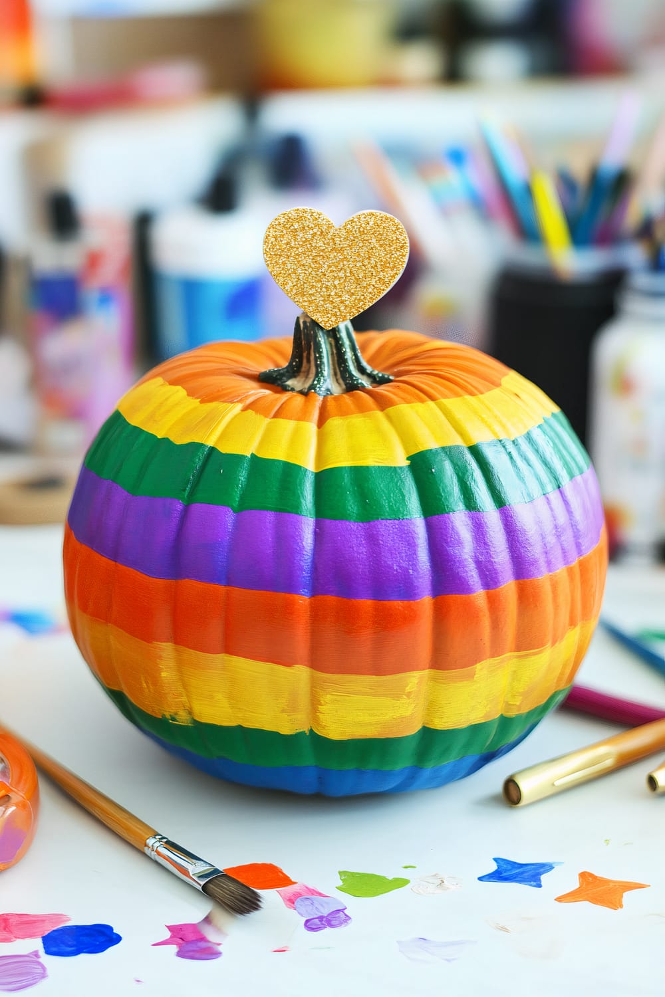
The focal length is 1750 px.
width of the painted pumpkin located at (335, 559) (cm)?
18.1cm

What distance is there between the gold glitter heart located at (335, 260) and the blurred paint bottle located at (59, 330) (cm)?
38.1cm

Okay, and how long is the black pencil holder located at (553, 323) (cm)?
9.9cm

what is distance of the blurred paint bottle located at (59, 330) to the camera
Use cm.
95.7cm

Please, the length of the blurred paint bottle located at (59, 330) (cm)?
14.4cm

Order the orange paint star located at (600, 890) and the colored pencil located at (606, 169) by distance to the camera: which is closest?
The orange paint star

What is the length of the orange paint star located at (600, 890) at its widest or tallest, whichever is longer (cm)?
3.2cm

